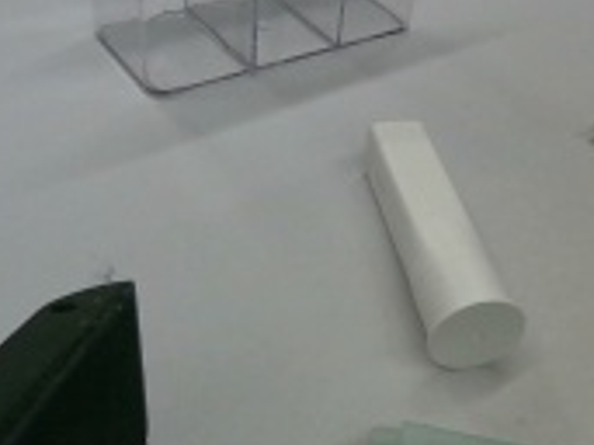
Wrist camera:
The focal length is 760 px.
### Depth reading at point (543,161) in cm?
27.7 cm

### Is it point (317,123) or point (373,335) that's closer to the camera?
point (373,335)

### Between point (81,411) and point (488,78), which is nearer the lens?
point (81,411)

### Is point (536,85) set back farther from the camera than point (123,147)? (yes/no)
yes

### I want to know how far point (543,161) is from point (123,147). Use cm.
15.2 cm

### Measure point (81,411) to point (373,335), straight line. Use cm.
14.0 cm

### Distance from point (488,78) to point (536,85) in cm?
2.1 cm

